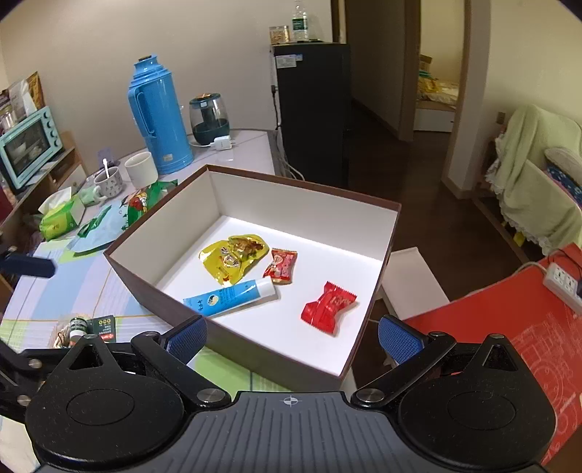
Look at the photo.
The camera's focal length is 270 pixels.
<question>Distance of pixel (414, 172) from the lens (feet)? Round it. Just the number.</question>
<answer>7</answer>
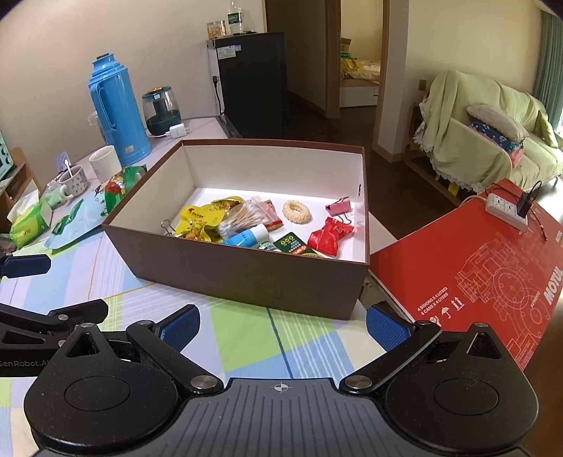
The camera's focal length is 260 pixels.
<question>Distance of pixel (317, 341) from the lens (feet)? Round it. Just the number.</question>
<answer>1</answer>
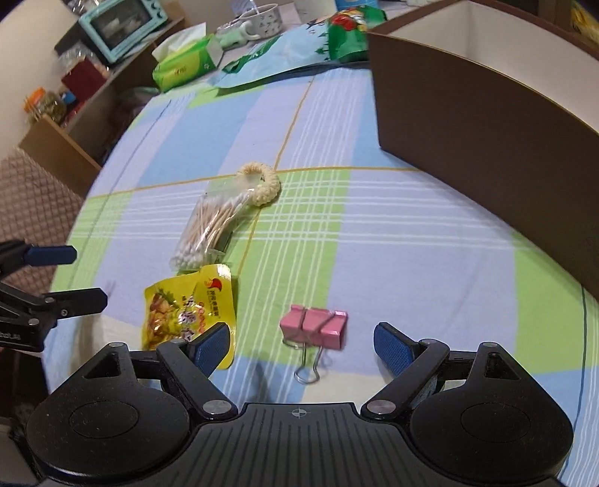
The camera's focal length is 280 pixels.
<question>Distance of pixel (337, 22) from the lens (feet)? Round it. Just the number.</question>
<answer>1</answer>
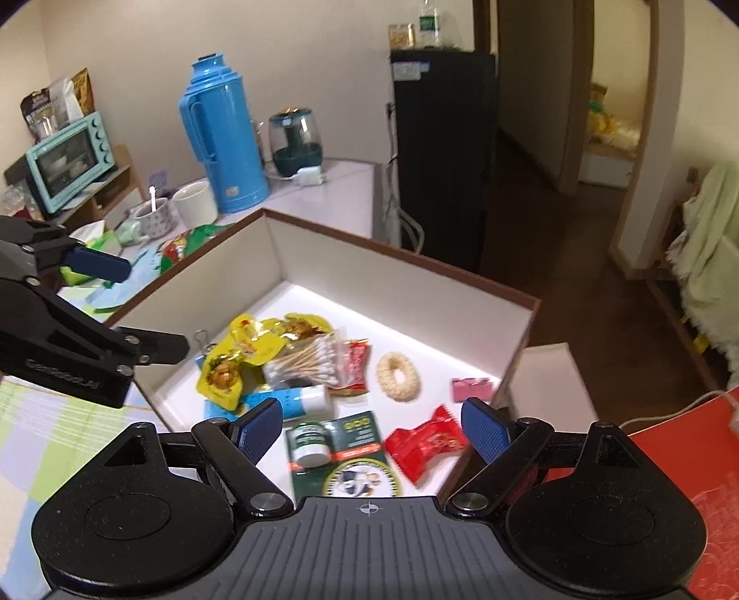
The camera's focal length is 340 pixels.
<question>Distance of pixel (509, 243) from the lens (feet)? Round it. Just the number.</question>
<answer>6</answer>
